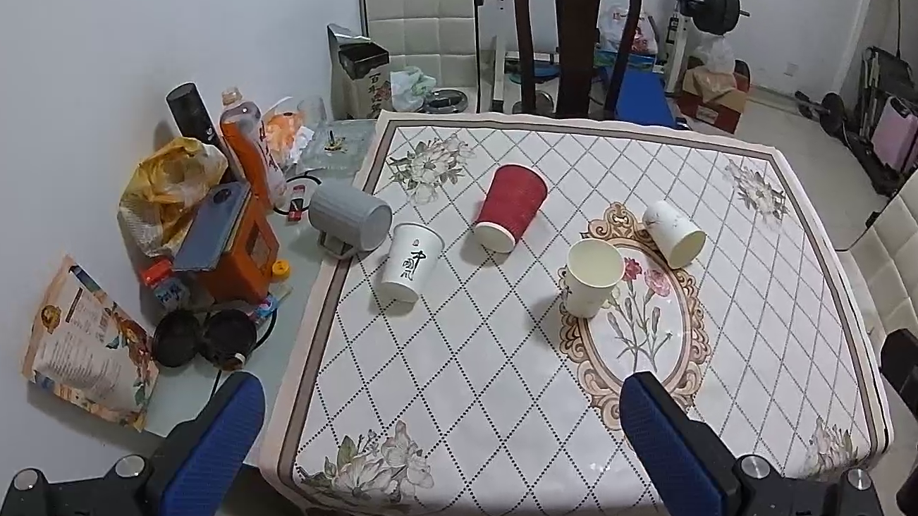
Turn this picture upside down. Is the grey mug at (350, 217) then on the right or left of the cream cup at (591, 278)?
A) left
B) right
B
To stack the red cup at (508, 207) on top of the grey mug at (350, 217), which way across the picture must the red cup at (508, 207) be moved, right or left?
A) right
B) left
B
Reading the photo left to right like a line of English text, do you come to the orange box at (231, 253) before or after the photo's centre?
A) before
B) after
A
